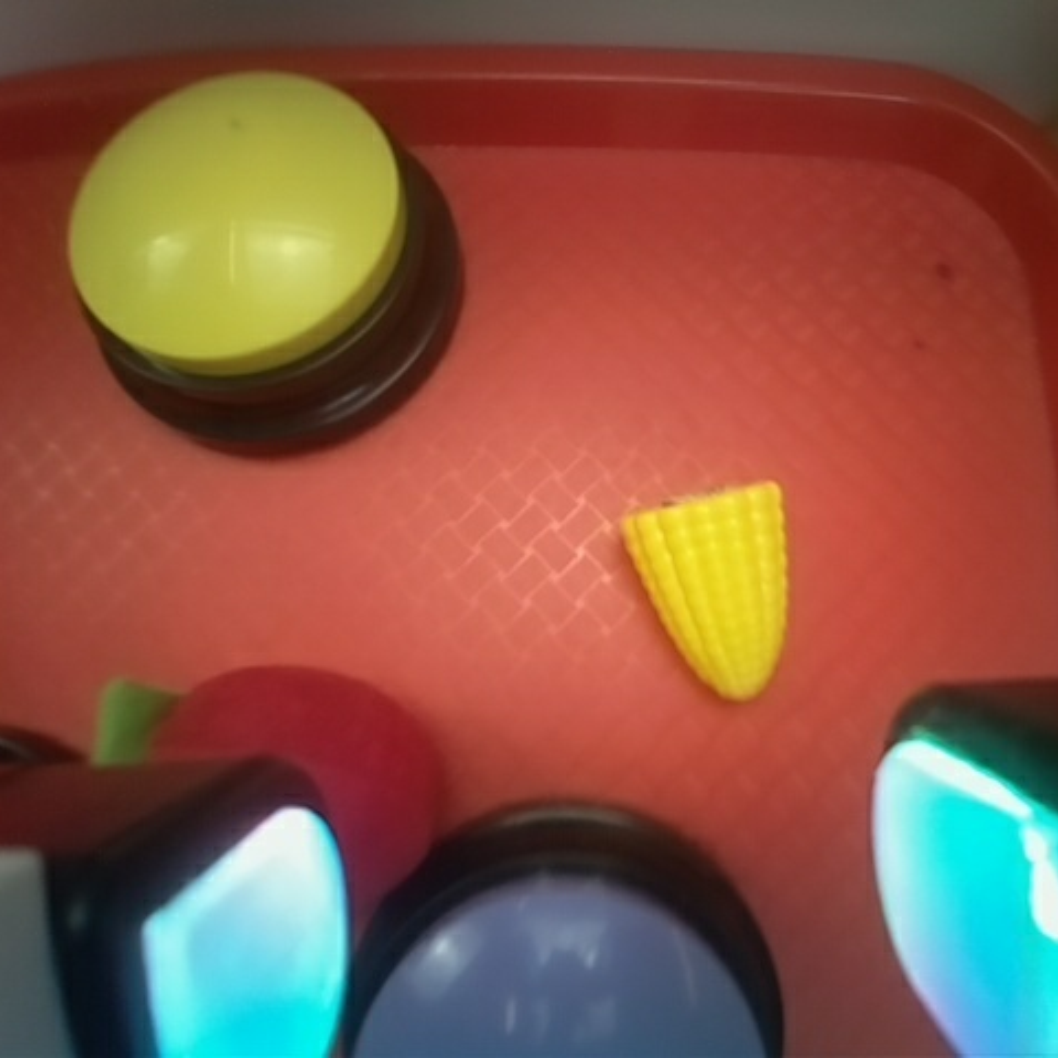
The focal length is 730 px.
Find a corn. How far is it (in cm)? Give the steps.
Pixel: (710, 552)
Edge pixels: (698, 500), (748, 699)
Apparent size = √((748 − 698)² + (699 − 500)²) = 205 px
Physical size ≈ 4.2 cm
Distance = focal length × physical size ÷ apparent size = 730 × 4.2 ÷ 205 = 15.0 cm
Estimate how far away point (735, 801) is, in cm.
15.8
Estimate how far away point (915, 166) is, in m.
0.19
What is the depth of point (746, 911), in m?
0.14
